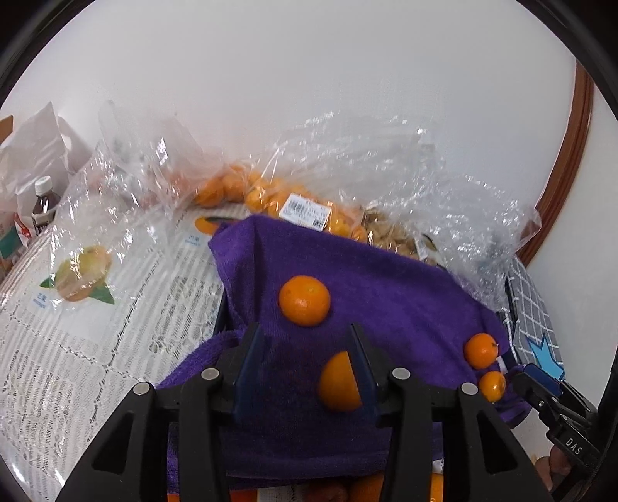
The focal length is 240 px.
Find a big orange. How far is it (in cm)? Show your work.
Position in the image: (303, 297)
Edges: (282, 286), (326, 315)
Apparent span = √((326 - 282)² + (315 - 286)²) = 53 px
Physical span ≈ 4.0 cm
Distance from the camera = focal length × physical span / apparent span = 240 × 4.0 / 53 = 18.1 cm
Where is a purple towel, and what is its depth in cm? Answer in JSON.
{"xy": [413, 311], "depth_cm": 24.3}
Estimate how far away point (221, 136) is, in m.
0.32
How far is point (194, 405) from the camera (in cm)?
5.8
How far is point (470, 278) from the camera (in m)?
0.28
